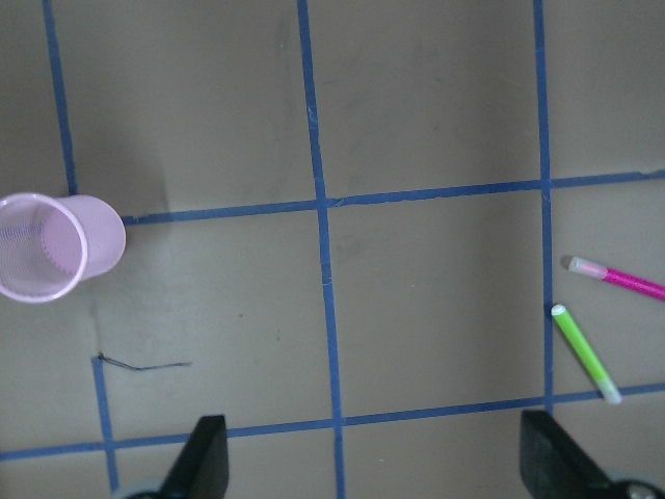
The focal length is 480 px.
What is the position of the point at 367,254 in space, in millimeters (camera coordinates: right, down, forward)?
(34, 5, 508)

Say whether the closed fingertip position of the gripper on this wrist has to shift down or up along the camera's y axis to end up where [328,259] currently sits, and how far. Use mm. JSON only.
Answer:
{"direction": "up", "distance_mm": 47}

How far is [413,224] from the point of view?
0.507 meters

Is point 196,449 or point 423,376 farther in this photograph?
point 423,376

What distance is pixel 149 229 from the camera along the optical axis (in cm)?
49.1

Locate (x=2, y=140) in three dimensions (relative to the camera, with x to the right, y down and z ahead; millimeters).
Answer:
(-325, -106, 470)

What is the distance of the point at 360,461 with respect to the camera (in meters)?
0.538

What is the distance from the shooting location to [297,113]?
486 mm

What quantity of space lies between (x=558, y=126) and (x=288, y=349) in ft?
1.209

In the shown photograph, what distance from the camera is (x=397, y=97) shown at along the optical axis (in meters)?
0.490

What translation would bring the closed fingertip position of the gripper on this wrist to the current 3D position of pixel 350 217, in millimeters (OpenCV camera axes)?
(5, -91, 342)

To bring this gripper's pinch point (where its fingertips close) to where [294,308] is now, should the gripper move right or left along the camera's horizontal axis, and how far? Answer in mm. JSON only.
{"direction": "left", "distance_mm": 54}

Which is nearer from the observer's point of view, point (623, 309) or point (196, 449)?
point (196, 449)

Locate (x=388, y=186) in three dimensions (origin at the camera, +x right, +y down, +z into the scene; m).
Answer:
(0.055, -0.065, 0.501)

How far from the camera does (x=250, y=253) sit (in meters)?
0.500

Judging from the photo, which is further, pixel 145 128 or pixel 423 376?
pixel 423 376

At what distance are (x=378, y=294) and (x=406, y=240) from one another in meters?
0.065

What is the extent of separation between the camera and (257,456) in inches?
20.84

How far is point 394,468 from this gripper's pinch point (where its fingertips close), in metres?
0.428

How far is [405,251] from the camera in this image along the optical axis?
0.511 m

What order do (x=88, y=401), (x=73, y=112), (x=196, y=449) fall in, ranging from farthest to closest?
(x=88, y=401) > (x=73, y=112) > (x=196, y=449)

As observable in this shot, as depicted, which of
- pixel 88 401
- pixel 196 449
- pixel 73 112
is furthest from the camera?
pixel 88 401

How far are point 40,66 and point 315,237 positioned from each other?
31.4cm

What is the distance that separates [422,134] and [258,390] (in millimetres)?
321

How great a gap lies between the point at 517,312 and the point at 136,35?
1.582 feet

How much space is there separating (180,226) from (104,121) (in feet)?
0.409

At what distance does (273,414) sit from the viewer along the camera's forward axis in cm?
52.4
